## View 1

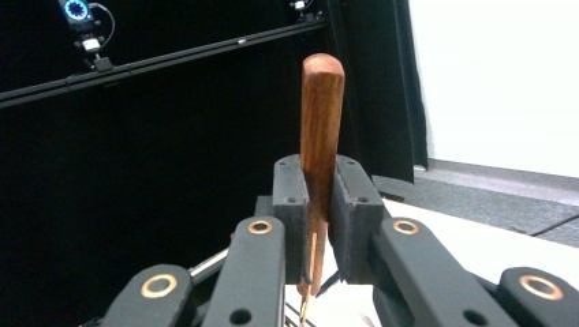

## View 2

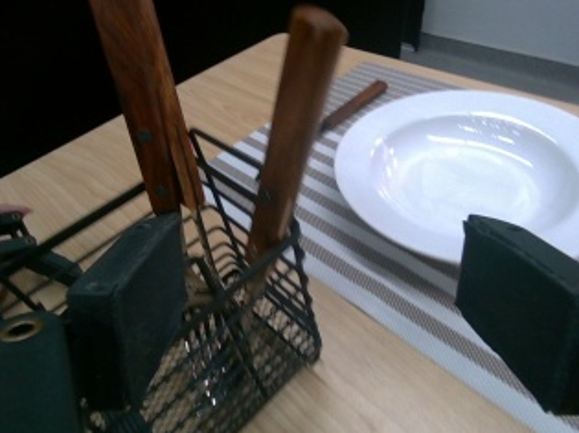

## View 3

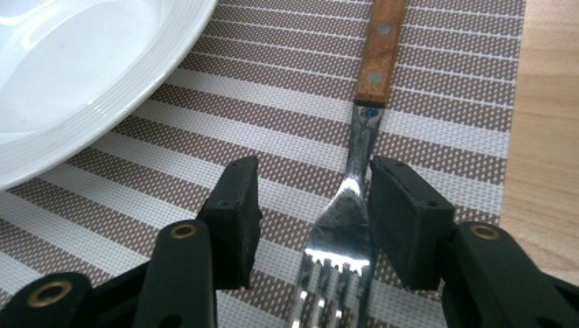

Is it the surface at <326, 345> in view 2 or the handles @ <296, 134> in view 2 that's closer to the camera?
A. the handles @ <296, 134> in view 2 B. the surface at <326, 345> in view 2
A.
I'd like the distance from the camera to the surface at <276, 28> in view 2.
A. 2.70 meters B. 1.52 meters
B.
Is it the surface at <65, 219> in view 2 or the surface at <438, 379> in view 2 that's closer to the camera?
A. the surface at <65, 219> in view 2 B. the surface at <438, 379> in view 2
B.
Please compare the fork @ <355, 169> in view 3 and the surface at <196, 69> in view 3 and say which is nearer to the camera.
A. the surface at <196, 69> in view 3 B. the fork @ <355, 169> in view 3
B.
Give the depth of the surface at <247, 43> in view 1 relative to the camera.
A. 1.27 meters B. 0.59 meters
A.
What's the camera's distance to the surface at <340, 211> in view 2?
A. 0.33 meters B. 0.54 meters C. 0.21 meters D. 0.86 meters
A.
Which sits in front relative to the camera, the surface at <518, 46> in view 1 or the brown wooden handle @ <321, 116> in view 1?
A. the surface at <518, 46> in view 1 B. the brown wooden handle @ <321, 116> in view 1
B.
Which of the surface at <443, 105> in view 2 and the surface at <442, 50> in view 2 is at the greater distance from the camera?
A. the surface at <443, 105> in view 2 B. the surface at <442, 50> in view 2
B.
